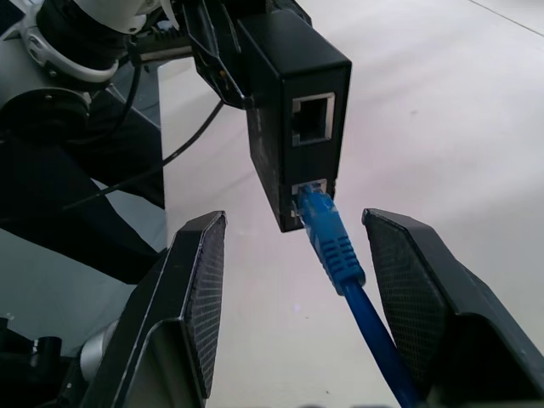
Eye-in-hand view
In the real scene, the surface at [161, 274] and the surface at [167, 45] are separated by 13.8 centimetres, point to point.
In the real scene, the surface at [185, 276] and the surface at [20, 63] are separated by 24.3 centimetres, point to point.
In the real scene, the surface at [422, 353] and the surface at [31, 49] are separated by 27.5 centimetres, point to point.
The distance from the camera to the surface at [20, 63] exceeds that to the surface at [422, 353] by 15.7 centimetres.
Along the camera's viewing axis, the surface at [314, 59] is 8.6 centimetres out.
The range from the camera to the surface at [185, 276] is 6.6 centimetres.
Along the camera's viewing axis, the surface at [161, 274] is 6.7 centimetres out.
